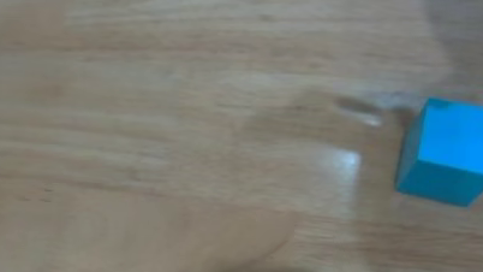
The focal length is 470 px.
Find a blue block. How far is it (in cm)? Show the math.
Pixel: (452, 154)
Endpoints: (443, 201), (463, 104)
Size in the image = √((463 - 443)² + (201 - 104)²) = 99 px
Actual size ≈ 4.1 cm
Depth = focal length × actual size / size in the image = 470 × 4.1 / 99 = 19.5 cm
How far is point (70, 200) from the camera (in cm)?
23.2
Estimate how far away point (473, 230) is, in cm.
19.9
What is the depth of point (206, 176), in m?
0.227
